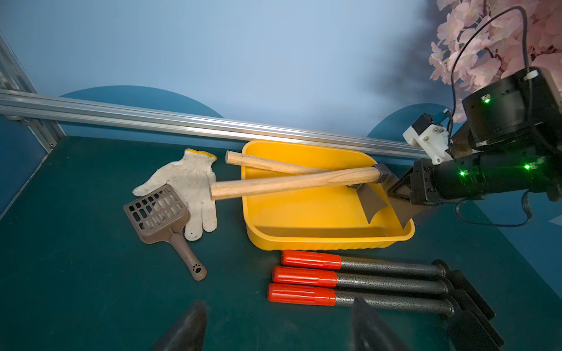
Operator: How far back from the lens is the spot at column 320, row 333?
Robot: Approximately 30.8 centimeters.
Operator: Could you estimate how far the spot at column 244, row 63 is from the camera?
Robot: Approximately 39.3 centimeters.
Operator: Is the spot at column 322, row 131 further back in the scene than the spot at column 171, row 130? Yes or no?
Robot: Yes.
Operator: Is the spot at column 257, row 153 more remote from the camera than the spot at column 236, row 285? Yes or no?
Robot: Yes.
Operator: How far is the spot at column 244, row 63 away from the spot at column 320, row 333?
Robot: Approximately 47.4 centimeters.
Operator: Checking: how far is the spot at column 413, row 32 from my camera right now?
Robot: Approximately 39.6 centimeters.
